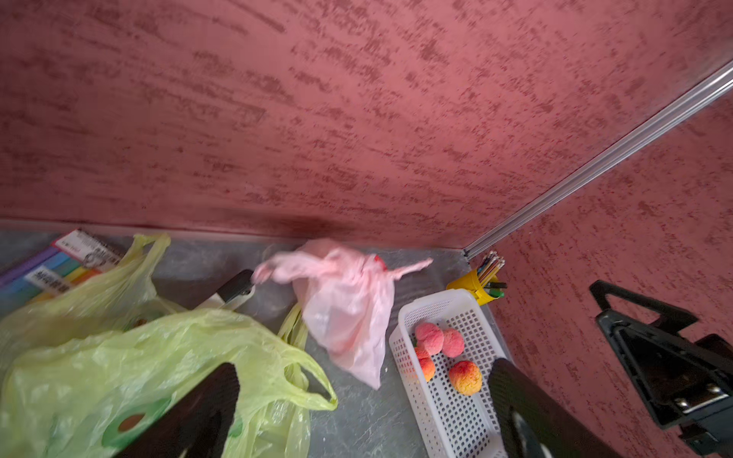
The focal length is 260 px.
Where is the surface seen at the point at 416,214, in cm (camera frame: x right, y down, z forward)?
(13.6, -3.0, 66.4)

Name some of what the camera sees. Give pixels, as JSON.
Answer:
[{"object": "coloured pack", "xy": [51, 265]}]

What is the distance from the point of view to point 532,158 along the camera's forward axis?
0.593 m

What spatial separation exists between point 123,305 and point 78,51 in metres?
0.276

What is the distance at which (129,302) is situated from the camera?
0.346m

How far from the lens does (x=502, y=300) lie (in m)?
0.878

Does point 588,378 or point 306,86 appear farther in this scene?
point 588,378

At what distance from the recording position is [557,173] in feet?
2.262

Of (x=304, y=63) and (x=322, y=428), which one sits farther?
(x=322, y=428)

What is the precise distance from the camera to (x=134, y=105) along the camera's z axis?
11.89 inches

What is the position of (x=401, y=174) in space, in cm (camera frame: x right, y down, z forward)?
(7.5, -9.9, 51.6)

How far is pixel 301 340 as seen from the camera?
46.5 cm

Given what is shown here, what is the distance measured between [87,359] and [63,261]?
18.3 cm

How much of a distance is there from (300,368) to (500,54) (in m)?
0.565

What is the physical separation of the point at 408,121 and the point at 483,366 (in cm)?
55.4

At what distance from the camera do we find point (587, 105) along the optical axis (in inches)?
19.30

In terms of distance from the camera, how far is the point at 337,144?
0.416m

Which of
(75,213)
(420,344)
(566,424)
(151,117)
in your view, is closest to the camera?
(566,424)
